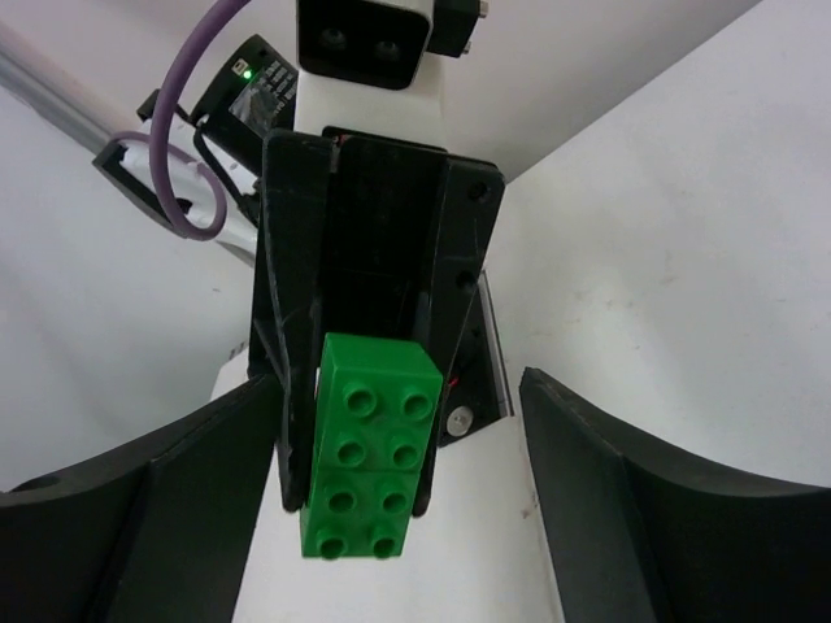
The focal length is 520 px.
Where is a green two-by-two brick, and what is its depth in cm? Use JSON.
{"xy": [379, 388], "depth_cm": 14.3}
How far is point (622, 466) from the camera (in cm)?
7.9
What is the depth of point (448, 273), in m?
0.185
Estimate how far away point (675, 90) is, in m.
0.536
